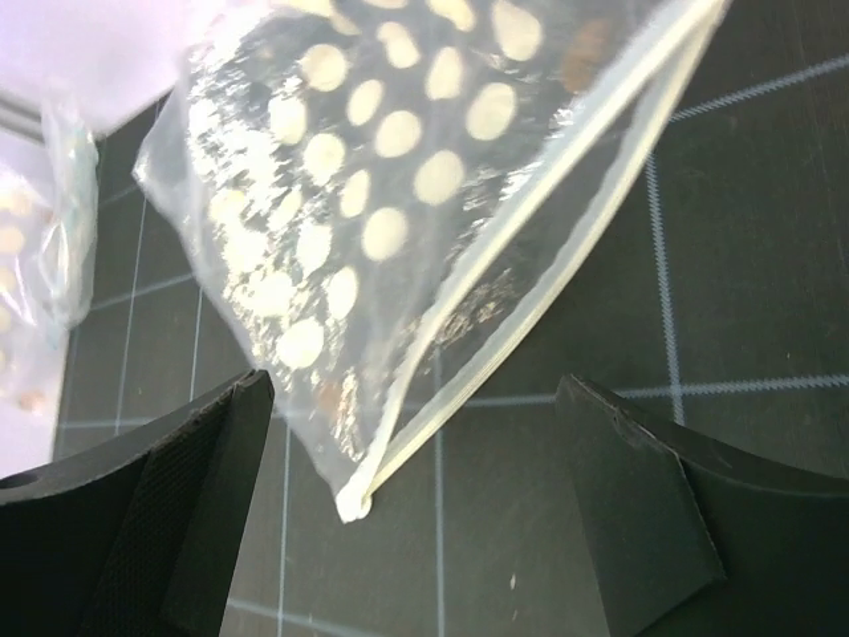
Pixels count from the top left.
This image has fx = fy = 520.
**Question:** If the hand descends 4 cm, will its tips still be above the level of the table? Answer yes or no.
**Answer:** Yes

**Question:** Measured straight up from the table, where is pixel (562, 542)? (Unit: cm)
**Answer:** Its height is 0.0 cm.

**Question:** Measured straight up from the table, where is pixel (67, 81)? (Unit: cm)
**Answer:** It's 4.6 cm up.

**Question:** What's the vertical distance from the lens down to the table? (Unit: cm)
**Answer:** The camera is at 20.5 cm.

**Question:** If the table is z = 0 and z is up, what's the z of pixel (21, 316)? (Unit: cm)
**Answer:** Its height is 4.1 cm.

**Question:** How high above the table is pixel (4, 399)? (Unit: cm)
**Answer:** Its height is 3.0 cm.

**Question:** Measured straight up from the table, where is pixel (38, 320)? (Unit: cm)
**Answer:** It's 2.9 cm up.

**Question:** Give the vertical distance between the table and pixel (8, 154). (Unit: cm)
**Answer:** It's 6.6 cm up.

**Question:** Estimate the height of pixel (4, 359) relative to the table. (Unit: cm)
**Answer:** It's 4.4 cm up.

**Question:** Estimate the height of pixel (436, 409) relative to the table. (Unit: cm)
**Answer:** Its height is 0.0 cm.

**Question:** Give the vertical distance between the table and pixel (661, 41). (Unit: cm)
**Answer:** It's 6.4 cm up.

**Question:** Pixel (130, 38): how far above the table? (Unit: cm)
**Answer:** It's 3.7 cm up.

